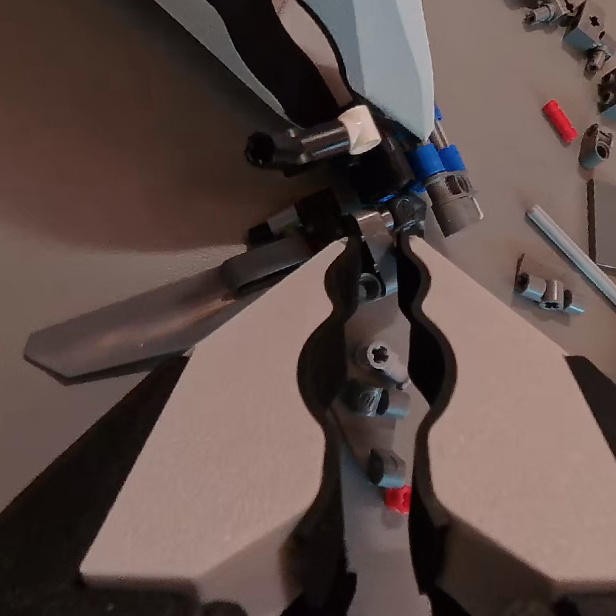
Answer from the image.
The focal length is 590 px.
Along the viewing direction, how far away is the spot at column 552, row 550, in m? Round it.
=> Approx. 0.06 meters
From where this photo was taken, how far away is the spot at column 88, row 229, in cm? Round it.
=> Approx. 15 centimeters
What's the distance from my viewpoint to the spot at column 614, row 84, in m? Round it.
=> Approx. 0.20 meters
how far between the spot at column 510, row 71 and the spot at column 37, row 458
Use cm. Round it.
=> Approx. 18 centimeters
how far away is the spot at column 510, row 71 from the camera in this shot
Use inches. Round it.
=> Approx. 8 inches
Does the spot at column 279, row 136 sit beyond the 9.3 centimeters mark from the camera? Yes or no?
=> Yes
